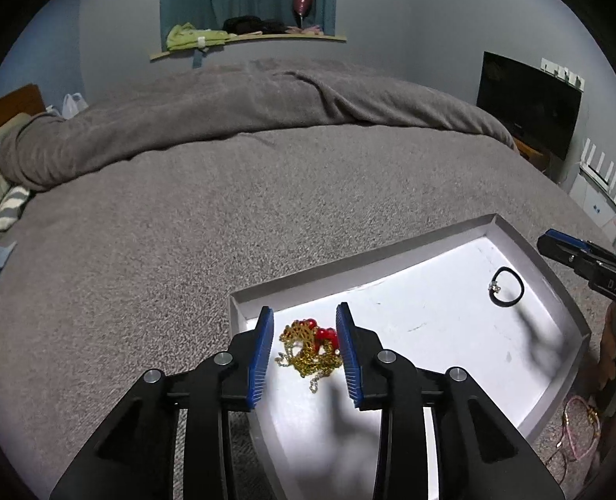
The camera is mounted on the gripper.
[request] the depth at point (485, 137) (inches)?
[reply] 21.6 inches.
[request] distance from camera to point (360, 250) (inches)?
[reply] 8.8 inches.
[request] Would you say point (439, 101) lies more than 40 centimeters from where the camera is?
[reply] Yes.
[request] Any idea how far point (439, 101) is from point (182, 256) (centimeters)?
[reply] 72.7 centimeters.
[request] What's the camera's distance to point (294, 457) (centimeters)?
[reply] 10.6 centimeters.
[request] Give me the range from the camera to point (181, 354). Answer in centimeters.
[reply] 15.2 centimeters.
